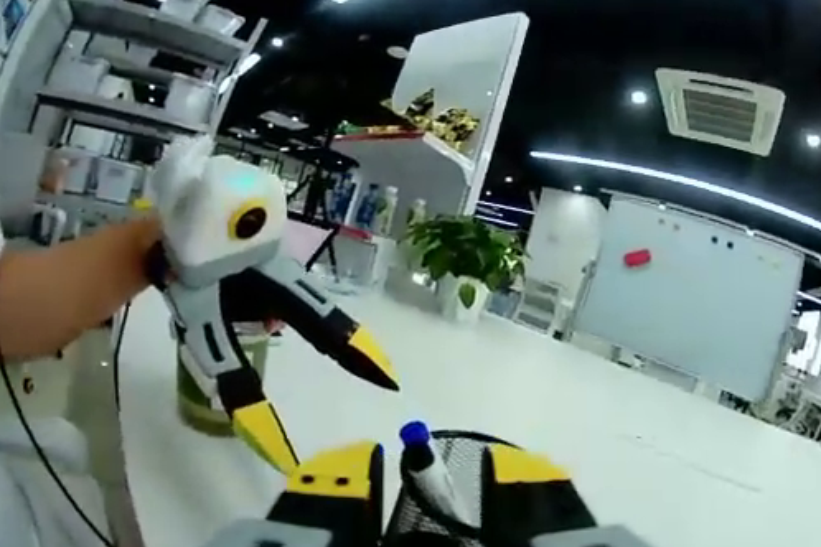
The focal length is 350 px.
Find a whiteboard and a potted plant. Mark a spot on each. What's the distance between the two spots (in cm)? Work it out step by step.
Whiteboard: at (706, 308), depth ~ 101.7 cm
Potted plant: at (475, 259), depth ~ 93.6 cm
Difference in the image plane ~ 91.9 cm
Depth difference = 101.7 - 93.6 = 8.1 cm
Straight-line distance = sqrt(difference in the image plane**2 + depth difference**2) = sqrt(91.9**2 + 8.1**2) = 92.3 cm
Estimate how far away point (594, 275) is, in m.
1.328
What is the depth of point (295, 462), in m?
0.154
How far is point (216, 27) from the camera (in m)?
1.443
